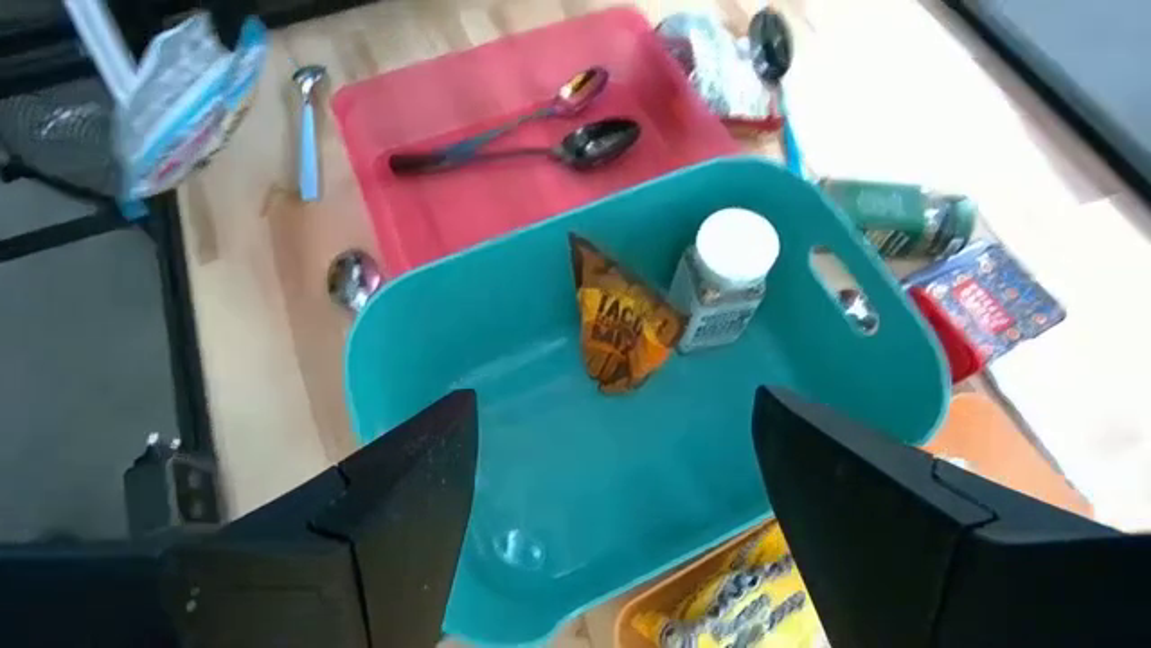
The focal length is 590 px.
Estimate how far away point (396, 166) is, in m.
0.471
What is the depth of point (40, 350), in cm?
130.5
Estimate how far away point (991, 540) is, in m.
0.055
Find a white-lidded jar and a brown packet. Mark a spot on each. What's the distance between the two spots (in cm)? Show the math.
White-lidded jar: pixel (729, 260), depth ≈ 32.2 cm
Brown packet: pixel (630, 323), depth ≈ 33.4 cm
Difference across the image ≈ 6.4 cm
Depth difference = 33.4 − 32.2 = 1.2 cm
Distance = √(difference across the image² + depth difference²) = √(6.4² + 1.2²) = 6.5 cm
